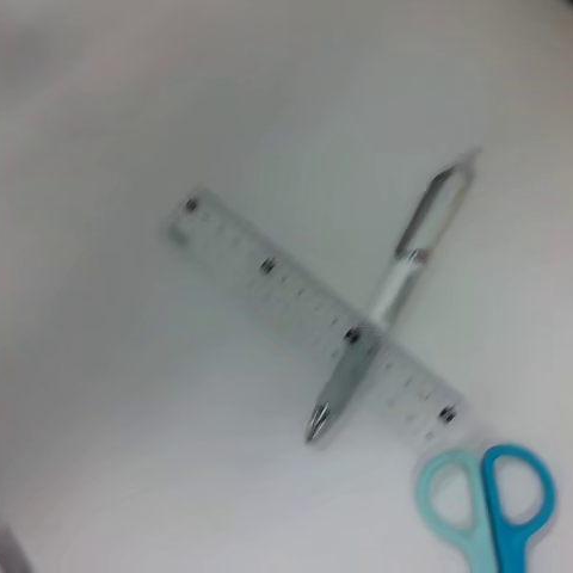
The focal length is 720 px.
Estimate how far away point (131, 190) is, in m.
0.339
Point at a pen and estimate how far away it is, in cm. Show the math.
Location: (448, 188)
Endpoints: (308, 442), (467, 153)
Size in pixels = √((467 − 308)² + (442 − 153)²) = 330 px
Real size ≈ 14.6 cm
Distance from the camera = focal length × real size ÷ size in pixels = 720 × 14.6 ÷ 330 = 31.9 cm
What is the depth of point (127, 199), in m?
0.338
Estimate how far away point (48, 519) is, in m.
0.298
